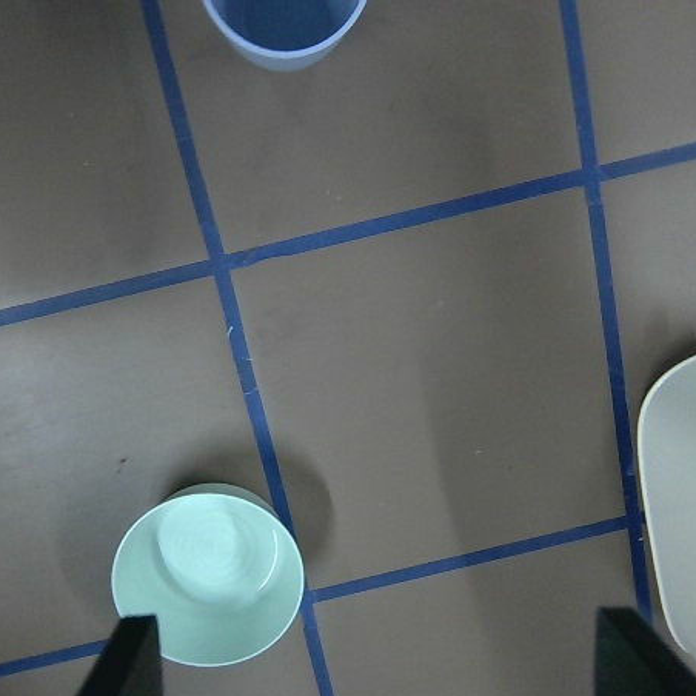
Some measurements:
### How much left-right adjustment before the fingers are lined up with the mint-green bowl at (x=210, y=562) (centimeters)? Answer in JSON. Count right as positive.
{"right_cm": -8.8}

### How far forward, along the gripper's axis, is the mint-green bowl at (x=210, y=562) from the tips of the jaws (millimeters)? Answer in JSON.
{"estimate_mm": 316}

